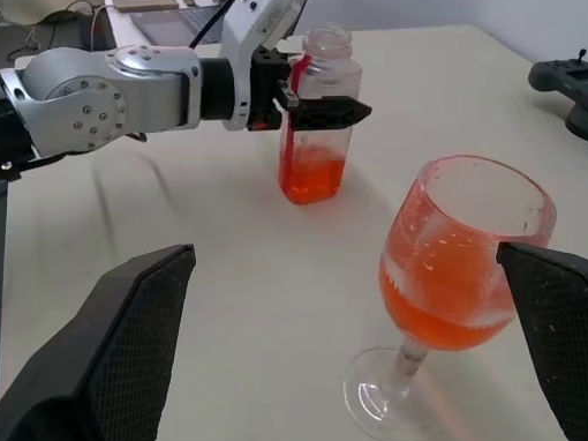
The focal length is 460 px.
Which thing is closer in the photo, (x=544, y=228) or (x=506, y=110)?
(x=544, y=228)

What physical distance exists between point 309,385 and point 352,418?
0.114 feet

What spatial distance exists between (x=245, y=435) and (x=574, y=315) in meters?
0.242

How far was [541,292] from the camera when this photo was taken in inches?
3.41

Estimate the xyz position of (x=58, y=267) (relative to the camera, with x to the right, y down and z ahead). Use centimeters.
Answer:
(-18.5, 3.7, 35.5)

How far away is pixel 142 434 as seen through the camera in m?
0.071

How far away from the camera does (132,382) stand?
0.068 m

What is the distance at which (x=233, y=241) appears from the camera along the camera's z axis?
0.393 m

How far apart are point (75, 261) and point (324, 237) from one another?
0.683 feet

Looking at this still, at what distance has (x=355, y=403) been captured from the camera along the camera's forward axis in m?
0.296

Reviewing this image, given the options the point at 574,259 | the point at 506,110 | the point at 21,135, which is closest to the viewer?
the point at 574,259

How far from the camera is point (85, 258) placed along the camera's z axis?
14.33 inches

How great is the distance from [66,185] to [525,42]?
77.3 centimetres

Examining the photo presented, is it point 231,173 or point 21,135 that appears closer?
point 21,135

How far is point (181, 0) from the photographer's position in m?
1.240

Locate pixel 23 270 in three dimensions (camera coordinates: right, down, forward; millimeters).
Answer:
(-210, 39, 351)

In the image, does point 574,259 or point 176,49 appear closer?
point 574,259

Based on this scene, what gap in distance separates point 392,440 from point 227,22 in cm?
33.0

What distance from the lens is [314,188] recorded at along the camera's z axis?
43.2 centimetres

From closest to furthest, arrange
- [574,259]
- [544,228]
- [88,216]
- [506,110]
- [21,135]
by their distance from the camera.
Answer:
[574,259], [544,228], [21,135], [88,216], [506,110]

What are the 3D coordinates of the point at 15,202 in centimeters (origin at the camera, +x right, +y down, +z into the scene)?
(-24.8, -1.6, 40.2)

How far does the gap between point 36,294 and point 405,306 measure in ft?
0.893

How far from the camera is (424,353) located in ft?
0.846
